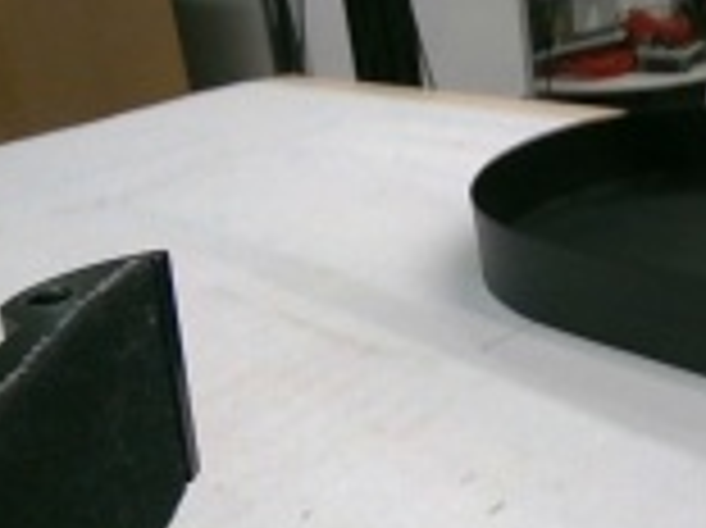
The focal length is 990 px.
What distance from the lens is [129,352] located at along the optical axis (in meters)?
0.09

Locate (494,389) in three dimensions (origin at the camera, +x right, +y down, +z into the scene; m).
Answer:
(0.039, 0.034, 0.271)

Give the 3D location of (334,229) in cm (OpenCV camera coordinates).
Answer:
(-0.6, -1.4, 42.0)

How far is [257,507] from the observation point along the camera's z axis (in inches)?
9.52

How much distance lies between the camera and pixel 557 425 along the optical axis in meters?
0.25

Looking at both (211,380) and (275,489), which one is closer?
(275,489)

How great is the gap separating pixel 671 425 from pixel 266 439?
0.346 feet

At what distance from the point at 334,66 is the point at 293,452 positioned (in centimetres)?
162.0

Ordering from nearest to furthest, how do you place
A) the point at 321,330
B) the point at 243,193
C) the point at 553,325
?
the point at 553,325, the point at 321,330, the point at 243,193

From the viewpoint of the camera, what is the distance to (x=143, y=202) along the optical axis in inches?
19.88

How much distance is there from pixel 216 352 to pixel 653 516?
16.2 cm

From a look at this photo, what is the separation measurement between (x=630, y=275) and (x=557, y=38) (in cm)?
298.8

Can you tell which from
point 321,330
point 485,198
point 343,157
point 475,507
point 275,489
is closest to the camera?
point 475,507

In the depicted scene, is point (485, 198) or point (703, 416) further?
point (485, 198)

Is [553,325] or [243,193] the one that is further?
[243,193]

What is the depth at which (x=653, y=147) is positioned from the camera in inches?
15.57

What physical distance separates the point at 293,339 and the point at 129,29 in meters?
1.98

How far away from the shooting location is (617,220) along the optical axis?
1.219 feet

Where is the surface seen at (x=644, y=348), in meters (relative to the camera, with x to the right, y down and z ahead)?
(0.081, 0.024, 0.267)

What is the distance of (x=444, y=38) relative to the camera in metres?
2.63

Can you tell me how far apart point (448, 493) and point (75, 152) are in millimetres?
451

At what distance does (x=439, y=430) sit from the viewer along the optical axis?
25.6 cm

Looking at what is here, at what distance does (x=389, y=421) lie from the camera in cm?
26.6
